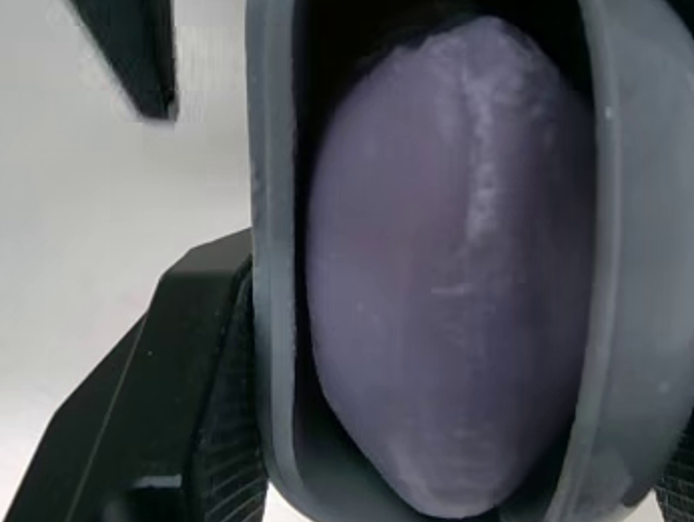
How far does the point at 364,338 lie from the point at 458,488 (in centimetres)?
1.5

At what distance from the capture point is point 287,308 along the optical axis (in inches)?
2.68

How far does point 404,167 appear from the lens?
5.8 centimetres

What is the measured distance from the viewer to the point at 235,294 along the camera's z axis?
0.071m

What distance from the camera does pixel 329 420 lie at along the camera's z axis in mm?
78

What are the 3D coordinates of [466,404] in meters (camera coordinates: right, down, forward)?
(0.009, 0.011, 0.060)

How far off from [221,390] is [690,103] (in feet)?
0.143

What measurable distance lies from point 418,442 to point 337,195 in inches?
0.81

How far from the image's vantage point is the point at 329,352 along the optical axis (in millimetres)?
67

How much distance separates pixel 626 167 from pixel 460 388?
0.80 inches

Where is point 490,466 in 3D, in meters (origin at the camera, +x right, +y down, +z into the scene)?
(0.011, 0.016, 0.064)

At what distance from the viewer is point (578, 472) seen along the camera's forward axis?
0.204 ft

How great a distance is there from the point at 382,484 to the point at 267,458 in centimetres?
1.1

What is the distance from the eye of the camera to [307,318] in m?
0.071

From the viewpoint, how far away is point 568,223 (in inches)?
2.26

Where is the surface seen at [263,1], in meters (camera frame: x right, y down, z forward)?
(-0.007, -0.021, 0.061)

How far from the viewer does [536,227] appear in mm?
56
